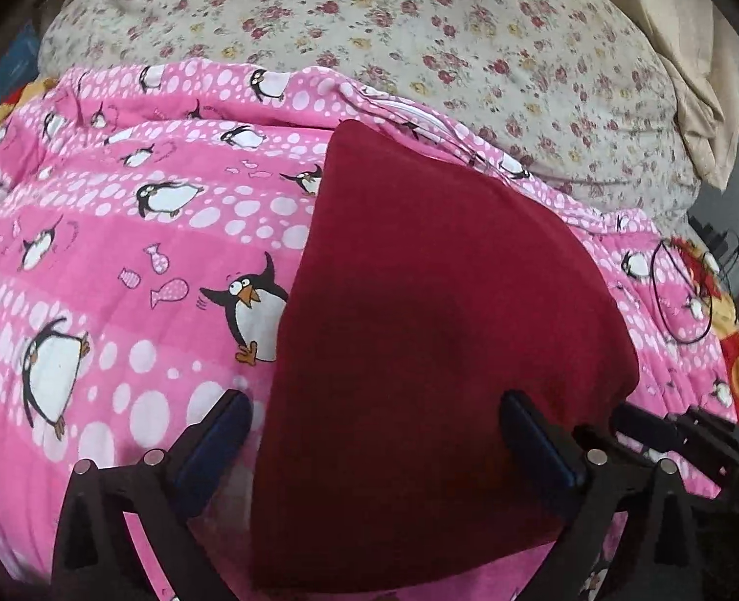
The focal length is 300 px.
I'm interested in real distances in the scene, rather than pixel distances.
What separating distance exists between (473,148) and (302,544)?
386mm

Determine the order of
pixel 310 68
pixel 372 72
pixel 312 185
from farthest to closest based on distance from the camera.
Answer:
pixel 372 72 → pixel 310 68 → pixel 312 185

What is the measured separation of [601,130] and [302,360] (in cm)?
58.9

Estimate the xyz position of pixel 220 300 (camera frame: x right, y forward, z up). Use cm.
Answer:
(-7.0, 12.9, 0.0)

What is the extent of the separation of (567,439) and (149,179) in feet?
0.953

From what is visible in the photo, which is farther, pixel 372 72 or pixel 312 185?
pixel 372 72

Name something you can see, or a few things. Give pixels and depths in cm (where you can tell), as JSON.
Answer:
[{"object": "pink penguin blanket", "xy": [131, 271], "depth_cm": 12.1}, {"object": "dark red garment", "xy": [425, 320]}, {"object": "floral sheet", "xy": [425, 51], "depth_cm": 30.0}]

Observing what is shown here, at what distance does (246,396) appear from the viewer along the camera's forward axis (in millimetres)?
97

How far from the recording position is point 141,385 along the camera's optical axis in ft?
0.299

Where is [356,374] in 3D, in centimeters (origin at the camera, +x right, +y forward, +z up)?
(-0.4, 9.2, -2.3)

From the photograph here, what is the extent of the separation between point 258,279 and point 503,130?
0.368 metres

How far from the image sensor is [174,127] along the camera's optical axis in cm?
25.8

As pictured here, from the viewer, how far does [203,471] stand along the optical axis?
67mm

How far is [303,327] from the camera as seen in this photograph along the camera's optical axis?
0.322 ft

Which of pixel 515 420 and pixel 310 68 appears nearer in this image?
pixel 515 420

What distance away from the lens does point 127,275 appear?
4.64 inches

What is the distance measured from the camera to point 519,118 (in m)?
0.329

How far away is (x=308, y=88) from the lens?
0.273 metres
